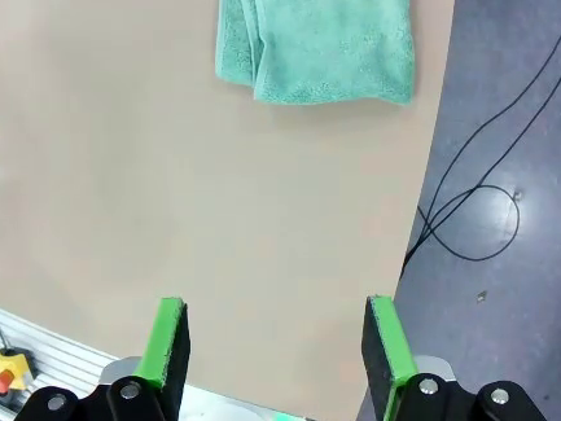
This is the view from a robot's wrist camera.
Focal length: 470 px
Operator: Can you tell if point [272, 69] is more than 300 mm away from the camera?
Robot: yes
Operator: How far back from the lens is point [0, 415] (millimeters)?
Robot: About 925 mm.
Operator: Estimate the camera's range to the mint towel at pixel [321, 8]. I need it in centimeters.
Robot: 40.3 cm or so.
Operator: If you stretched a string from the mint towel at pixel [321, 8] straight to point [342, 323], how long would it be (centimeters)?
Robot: I get 33.6 cm.
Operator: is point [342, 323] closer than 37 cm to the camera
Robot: no
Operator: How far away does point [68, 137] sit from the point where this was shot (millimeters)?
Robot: Roughly 542 mm.
